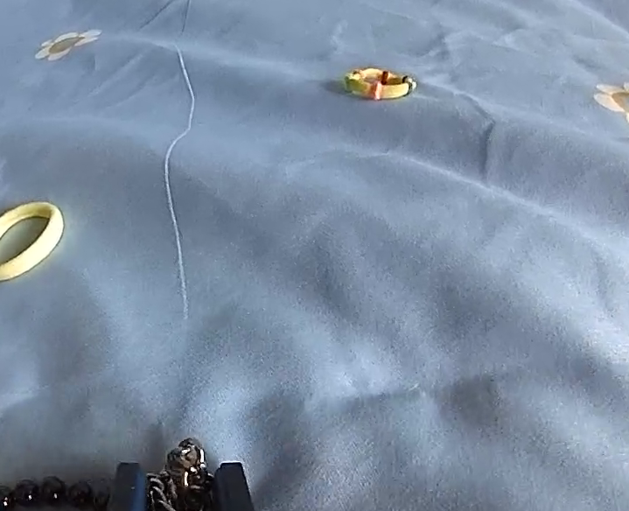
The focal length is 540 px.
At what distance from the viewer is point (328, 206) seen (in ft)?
0.526

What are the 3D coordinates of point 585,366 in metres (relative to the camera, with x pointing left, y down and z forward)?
(-0.072, 0.025, 0.126)

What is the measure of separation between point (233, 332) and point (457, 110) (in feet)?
0.403

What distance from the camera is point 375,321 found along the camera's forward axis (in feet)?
0.469

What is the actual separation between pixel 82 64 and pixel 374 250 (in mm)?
227

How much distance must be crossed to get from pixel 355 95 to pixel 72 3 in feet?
0.858

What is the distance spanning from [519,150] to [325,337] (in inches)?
3.96

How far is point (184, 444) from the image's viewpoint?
11.7 centimetres

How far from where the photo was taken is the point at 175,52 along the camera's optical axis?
26.6cm

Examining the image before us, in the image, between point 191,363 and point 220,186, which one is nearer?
point 191,363

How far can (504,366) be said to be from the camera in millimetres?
130

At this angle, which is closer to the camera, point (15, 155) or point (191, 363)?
point (191, 363)

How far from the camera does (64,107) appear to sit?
0.250 metres

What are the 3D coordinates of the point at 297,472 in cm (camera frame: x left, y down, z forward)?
(0.2, 4.9, 11.6)

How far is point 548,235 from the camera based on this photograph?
0.489 ft

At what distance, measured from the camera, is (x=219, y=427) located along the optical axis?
0.127 metres

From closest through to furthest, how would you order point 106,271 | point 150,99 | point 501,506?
point 501,506
point 106,271
point 150,99

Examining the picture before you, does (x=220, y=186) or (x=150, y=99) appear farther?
(x=150, y=99)

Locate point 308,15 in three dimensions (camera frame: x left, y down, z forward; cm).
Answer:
(-0.3, -14.0, 29.3)

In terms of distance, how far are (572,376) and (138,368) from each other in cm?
11.7

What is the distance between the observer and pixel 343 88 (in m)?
0.220

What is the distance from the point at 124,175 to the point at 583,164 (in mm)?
166

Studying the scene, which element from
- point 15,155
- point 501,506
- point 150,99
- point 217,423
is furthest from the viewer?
point 150,99
